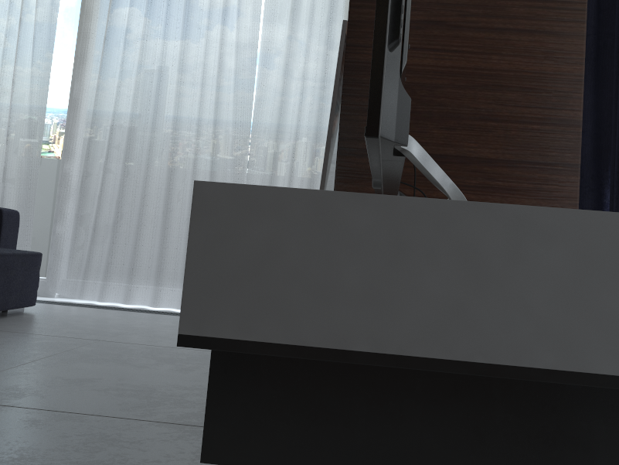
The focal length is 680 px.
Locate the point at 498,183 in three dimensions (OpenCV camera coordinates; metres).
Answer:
(0.61, -0.16, 2.20)

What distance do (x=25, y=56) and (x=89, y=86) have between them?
48 centimetres

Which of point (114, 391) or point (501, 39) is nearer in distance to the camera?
point (114, 391)

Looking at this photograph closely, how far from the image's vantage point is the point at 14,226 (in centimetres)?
364

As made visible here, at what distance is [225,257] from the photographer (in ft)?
2.76

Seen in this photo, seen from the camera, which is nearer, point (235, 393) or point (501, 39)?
point (235, 393)

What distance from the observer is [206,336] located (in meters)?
0.84

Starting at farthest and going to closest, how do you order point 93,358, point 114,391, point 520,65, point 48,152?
point 48,152, point 93,358, point 520,65, point 114,391

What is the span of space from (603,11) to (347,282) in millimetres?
3682

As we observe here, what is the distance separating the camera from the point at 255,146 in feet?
13.1

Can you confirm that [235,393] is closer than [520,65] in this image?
Yes

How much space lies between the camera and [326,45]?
3.94m

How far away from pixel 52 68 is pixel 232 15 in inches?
48.3

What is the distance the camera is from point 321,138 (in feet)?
12.9

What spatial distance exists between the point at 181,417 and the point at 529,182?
1.28 metres

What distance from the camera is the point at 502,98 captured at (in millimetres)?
2206

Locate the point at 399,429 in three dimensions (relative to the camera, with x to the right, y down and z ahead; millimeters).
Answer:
(127, 276, 985)

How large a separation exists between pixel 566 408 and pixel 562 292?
247mm

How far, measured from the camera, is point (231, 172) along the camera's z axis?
4.02 metres

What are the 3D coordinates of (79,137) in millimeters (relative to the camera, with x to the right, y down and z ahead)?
(-1388, -577, 4150)

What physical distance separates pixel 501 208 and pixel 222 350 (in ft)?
1.23

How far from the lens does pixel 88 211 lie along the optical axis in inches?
162

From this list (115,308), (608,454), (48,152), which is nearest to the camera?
(608,454)
